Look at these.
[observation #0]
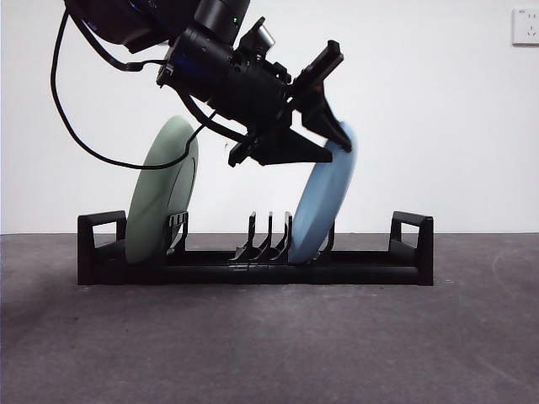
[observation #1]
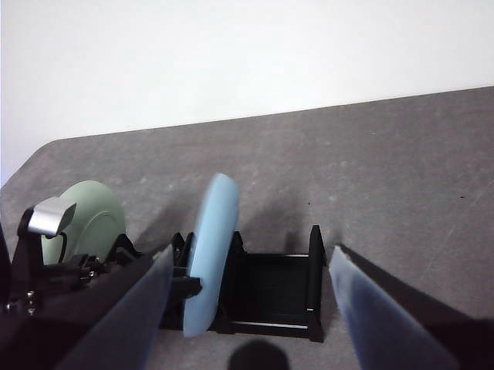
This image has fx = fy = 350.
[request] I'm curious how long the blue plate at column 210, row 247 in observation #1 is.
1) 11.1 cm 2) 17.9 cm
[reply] 2
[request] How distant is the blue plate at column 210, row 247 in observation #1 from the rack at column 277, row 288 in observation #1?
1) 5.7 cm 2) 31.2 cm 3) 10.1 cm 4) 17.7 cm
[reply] 4
